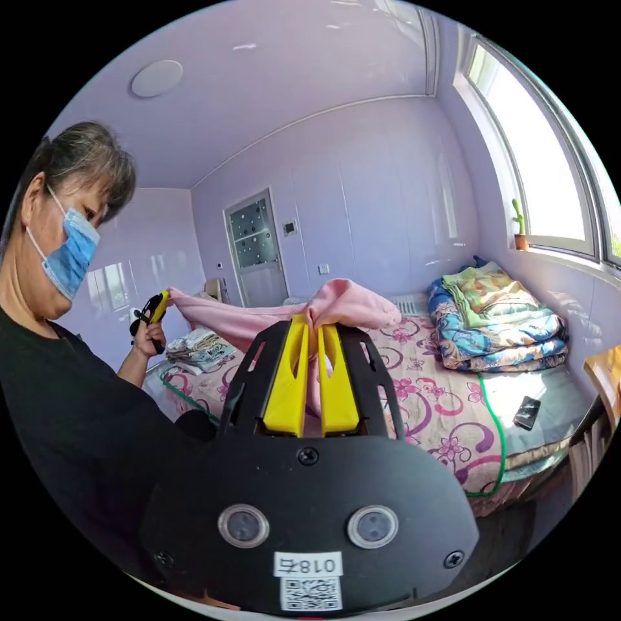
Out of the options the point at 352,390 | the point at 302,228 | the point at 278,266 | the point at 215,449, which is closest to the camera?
the point at 215,449

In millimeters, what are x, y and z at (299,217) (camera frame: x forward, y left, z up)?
(2023, 160, 1201)

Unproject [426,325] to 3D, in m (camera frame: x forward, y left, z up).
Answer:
(1.123, -0.796, -0.058)

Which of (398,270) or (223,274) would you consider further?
(223,274)

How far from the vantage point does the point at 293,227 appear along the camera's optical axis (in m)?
2.107

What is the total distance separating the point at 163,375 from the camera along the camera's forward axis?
3.473 ft

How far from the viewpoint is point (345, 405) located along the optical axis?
0.214 ft

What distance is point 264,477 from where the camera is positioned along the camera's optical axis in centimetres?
3.8

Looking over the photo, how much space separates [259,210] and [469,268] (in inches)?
100.24

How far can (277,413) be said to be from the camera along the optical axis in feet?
0.206

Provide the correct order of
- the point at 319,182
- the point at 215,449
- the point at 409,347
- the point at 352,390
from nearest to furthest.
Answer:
1. the point at 215,449
2. the point at 352,390
3. the point at 409,347
4. the point at 319,182

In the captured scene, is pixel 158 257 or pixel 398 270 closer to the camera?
pixel 398 270

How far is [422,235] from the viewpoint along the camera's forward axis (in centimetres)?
153.9

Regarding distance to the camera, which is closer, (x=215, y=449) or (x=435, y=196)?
(x=215, y=449)

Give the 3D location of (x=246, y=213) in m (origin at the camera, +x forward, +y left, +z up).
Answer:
(2.302, 0.953, 1.502)

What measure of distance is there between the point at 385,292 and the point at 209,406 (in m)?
1.918

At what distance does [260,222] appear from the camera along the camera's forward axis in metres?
2.278

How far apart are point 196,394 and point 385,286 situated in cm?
196.5

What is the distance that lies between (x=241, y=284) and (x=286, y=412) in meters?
3.049

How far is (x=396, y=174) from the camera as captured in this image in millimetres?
1394

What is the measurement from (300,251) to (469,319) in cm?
192.6

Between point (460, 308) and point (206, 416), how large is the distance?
1.552 meters

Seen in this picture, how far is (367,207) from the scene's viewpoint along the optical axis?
1668mm
